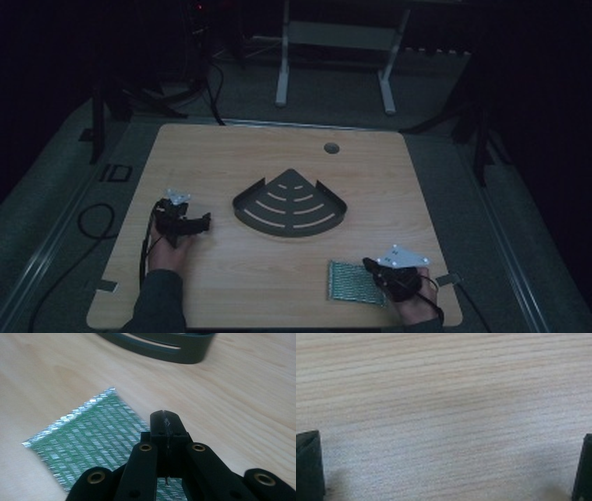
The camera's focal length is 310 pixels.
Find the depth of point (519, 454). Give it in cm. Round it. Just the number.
15

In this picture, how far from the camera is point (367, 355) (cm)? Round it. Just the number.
16

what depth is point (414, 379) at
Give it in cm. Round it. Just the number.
16

